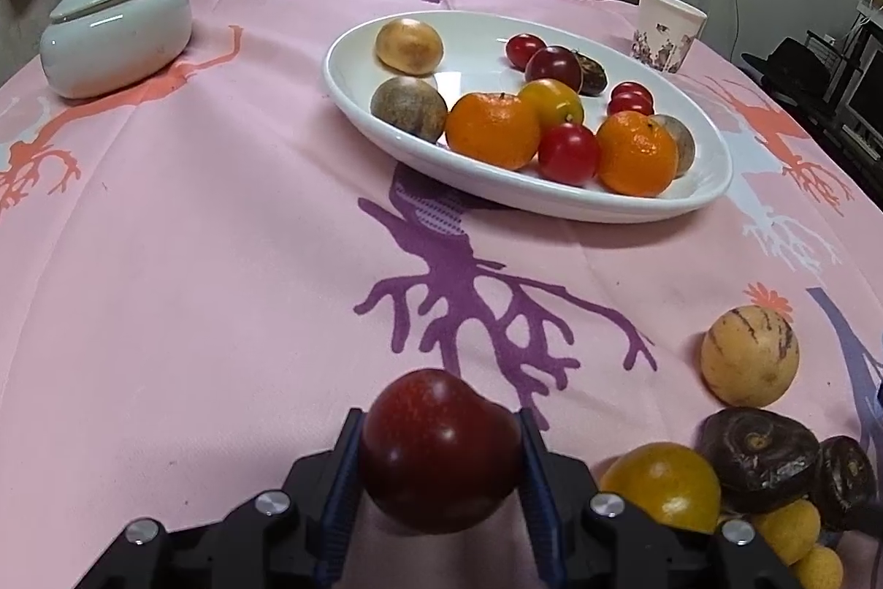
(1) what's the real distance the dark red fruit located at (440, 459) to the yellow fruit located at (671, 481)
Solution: 0.065 m.
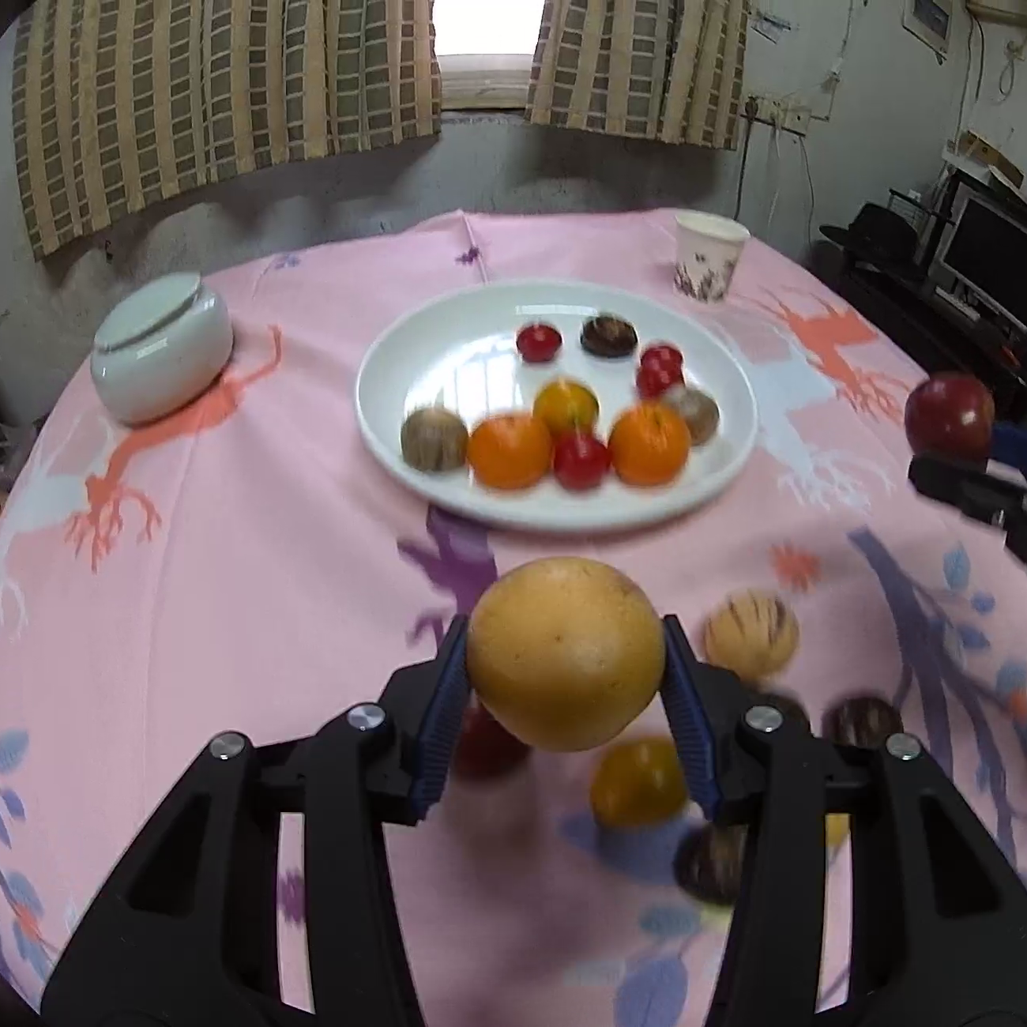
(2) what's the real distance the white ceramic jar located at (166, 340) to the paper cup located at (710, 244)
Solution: 0.457 m.
